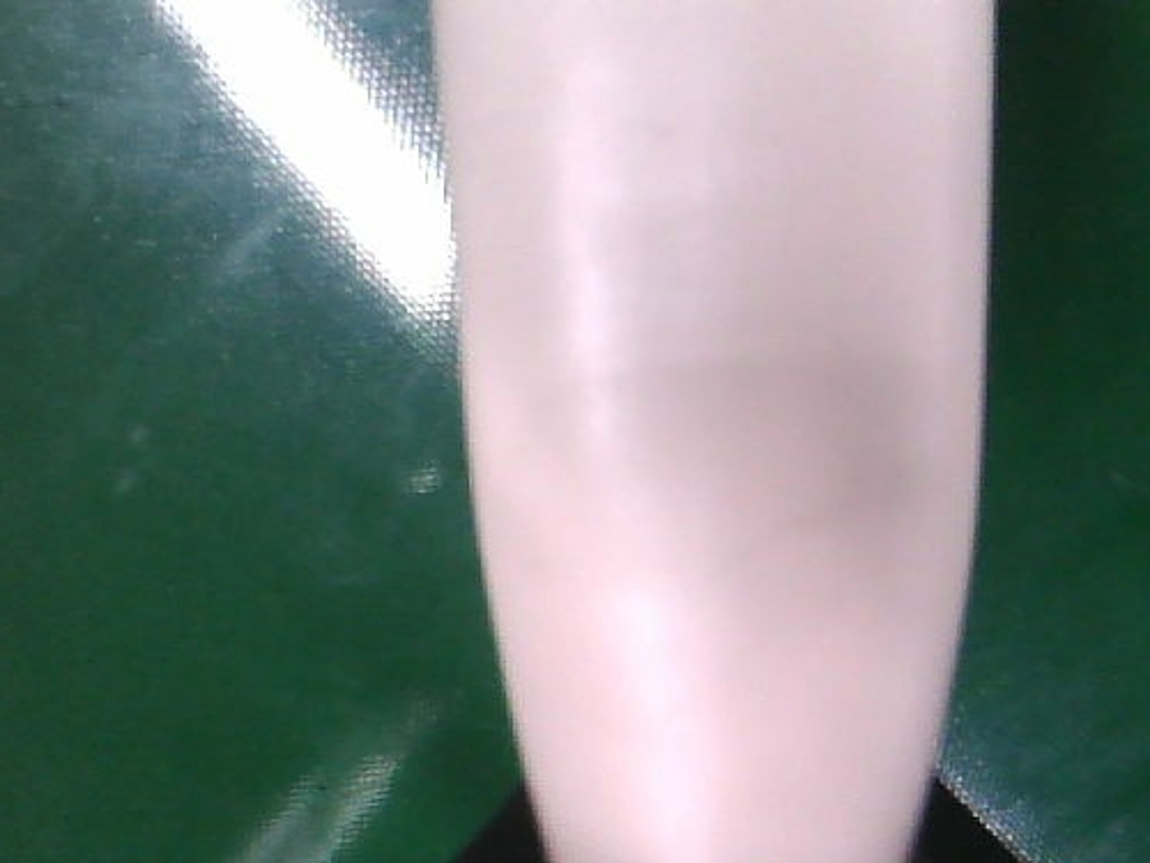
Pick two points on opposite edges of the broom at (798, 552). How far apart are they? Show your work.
True span ≈ 3.9 cm
Edges: (481, 552), (971, 552)
Apparent span = 971 - 481 = 490 px
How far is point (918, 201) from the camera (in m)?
0.076
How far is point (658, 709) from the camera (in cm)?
7.9
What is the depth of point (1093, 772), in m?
0.165
